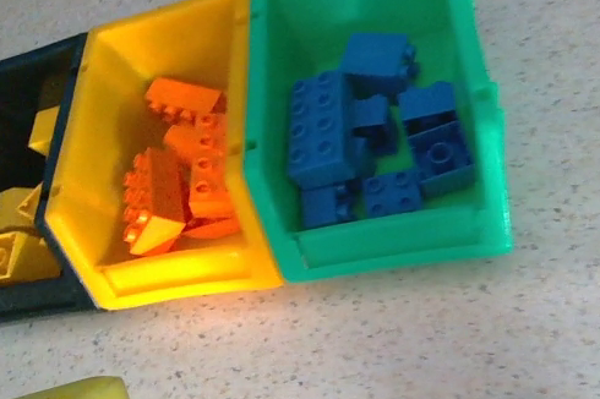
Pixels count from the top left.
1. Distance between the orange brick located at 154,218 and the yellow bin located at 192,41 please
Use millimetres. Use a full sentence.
The orange brick located at 154,218 and the yellow bin located at 192,41 are 127 mm apart.
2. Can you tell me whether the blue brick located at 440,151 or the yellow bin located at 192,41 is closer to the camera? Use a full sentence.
Comparing the blue brick located at 440,151 with the yellow bin located at 192,41, the nearer to the camera is the blue brick.
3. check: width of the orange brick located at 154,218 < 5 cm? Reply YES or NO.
YES.
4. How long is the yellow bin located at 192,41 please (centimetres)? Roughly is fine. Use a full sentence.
The object referred to as the yellow bin located at 192,41 is roughly 18 cm long.
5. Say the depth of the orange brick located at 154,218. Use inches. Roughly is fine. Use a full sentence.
In this image, the depth of the orange brick located at 154,218 is roughly 10 in.
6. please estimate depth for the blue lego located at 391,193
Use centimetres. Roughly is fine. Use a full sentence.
The blue lego located at 391,193 is at a depth of 27 cm.
